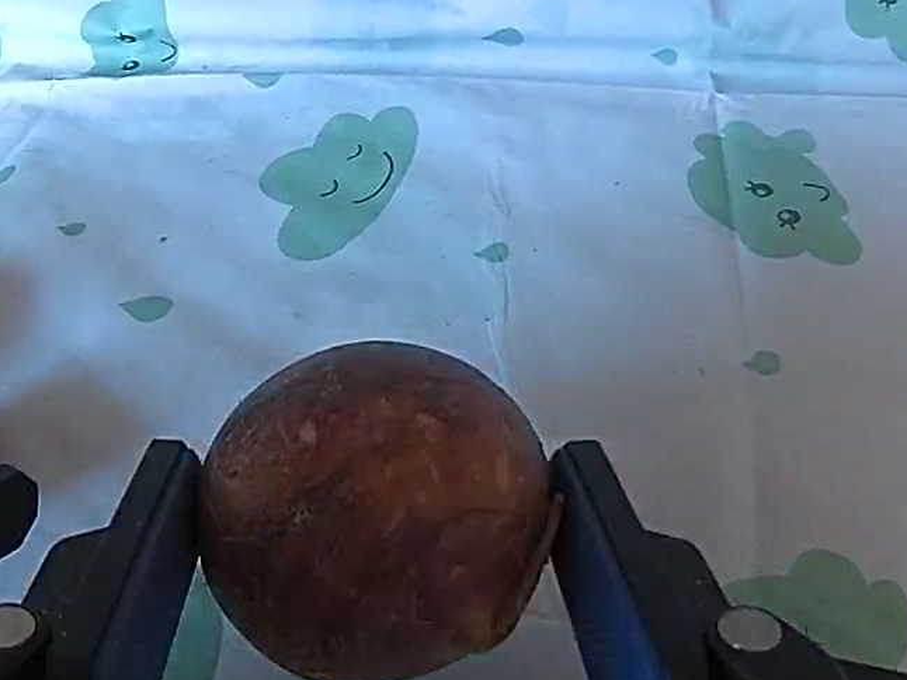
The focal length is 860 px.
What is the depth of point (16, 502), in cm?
15.0
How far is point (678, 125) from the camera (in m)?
0.251
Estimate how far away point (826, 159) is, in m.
0.228
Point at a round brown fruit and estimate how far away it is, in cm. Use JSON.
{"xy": [376, 502], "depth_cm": 9.9}
